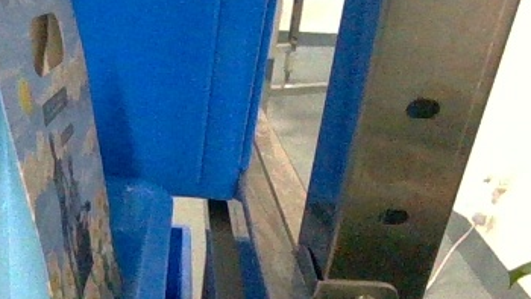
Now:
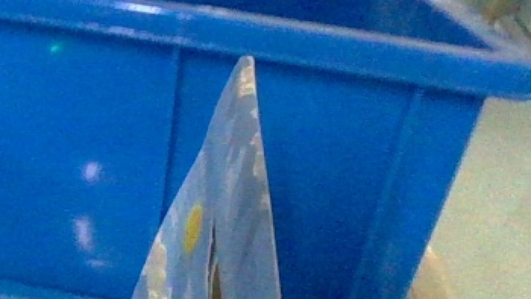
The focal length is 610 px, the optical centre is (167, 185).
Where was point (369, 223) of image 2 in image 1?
[205, 74]
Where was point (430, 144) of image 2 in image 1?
[237, 7]
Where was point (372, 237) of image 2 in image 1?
[209, 86]
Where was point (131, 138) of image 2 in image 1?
hidden
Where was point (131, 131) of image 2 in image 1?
hidden
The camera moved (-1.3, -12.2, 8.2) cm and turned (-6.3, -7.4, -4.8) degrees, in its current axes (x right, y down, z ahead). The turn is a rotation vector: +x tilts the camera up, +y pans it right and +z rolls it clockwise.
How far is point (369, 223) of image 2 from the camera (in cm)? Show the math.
Same point in image 1: (205, 74)
Lens distortion: small
Corrected for the turn = (205, 74) rotated by (6.3, 7.4, 4.8) degrees = (300, 7)
Parallax in y = 7 − 223 = -216 px
Pixels from centre = 7 − 185 = -178 px
Depth = (focal length × move down − pixels from centre × move ahead) / parallax = (610 × (-12.2) − (-178) × 8.2) / (-216) = (-7442 − (-1459.6)) / (-216) = -5982.4 / (-216) = 27.7 cm
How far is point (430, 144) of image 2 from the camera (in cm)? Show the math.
Same point in image 1: (237, 7)
Lens distortion: small
Corrected for the turn = (237, 7) rotated by (6.3, 7.4, 4.8) degrees = (342, -64)
Parallax in y = -64 − 144 = -208 px
Pixels from centre = -64 − 185 = -249 px
Depth = (focal length × move down − pixels from centre × move ahead) / parallax = (610 × (-12.2) − (-249) × 8.2) / (-208) = (-7442 − (-2041.8)) / (-208) = -5400.2 / (-208) = 26.0 cm
